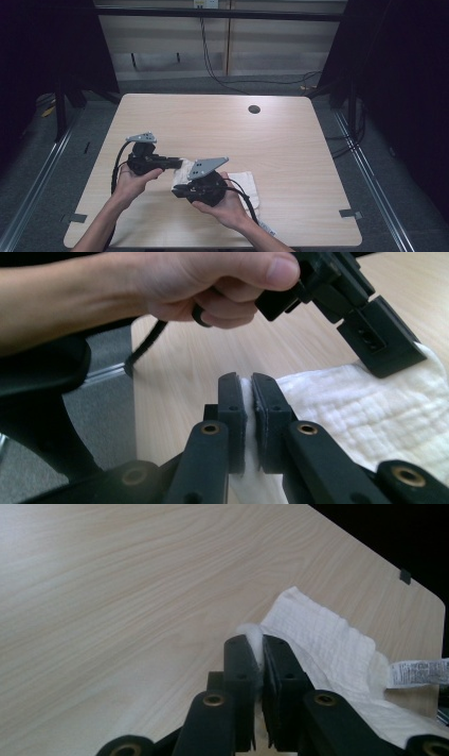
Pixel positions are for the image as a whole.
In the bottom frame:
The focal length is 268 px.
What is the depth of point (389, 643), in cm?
34.3
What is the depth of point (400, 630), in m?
0.369
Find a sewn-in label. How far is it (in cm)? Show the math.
Pixel: (420, 673)
Opposite edges: (420, 661), (422, 685)
Apparent size = sqrt((422 - 420)**2 + (685 - 661)**2) = 24 px
Physical size ~ 2.6 cm
Distance from the camera = focal length * physical size / apparent size = 268 * 2.6 / 24 = 29.0 cm
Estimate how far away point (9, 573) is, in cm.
21.5
